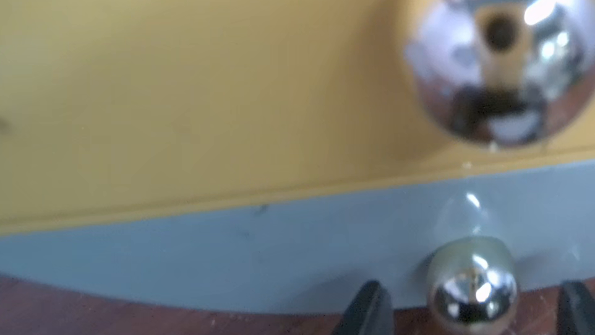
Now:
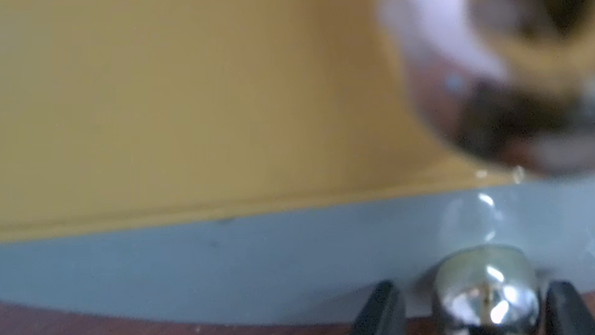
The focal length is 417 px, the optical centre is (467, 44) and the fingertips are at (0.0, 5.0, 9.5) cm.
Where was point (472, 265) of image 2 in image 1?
[461, 254]
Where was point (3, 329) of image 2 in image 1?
[33, 324]
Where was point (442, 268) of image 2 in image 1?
[435, 257]
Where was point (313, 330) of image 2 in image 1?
[319, 320]
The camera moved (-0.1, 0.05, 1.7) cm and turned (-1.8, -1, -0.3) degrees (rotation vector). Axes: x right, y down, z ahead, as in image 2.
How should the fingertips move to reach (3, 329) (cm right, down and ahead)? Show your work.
Same point in image 1: (33, 324)
Lens distortion: small
With the camera's turn undone = (33, 324) rotated by (1.8, 1, 0.3) degrees = (55, 299)
Shift in x = 55 - 3 = 52 px
Pixels from centre = 55 - 467 = -412 px
Depth = (focal length · move right - pixels from centre · move ahead) / shift = (417 · (-0.1) - (-412) · 1.7) / 52 = (-41.7 - (-700.4)) / 52 = 658.7 / 52 = 12.7 cm
Right of the camera ≈ -14.3 cm
Down from the camera ≈ 8.1 cm
Offset = (right, down, depth) - fingertips = (-14.3, 8.1, 12.7) - (0.0, 5.0, 9.5) = (-14.3, 3.1, 3.2) cm
Between the fingers? no
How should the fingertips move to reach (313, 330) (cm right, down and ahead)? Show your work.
Same point in image 1: (319, 320)
Lens distortion: small
With the camera's turn undone = (319, 320) rotated by (1.8, 1, 0.3) degrees = (329, 299)
Shift in y = 299 - 330 = -31 px
Pixels from centre = 299 - 44 = 255 px
Depth = (focal length · move down - pixels from centre · move ahead) / shift = (417 · 0.05 - 255 · 1.7) / (-31) = (20.85 - 433.5) / (-31) = -412.65 / (-31) = 13.3 cm
Right of the camera ≈ -5.0 cm
Down from the camera ≈ 8.5 cm
Offset = (right, down, depth) - fingertips = (-5.0, 8.5, 13.3) - (0.0, 5.0, 9.5) = (-5.0, 3.5, 3.8) cm
Between the fingers? no
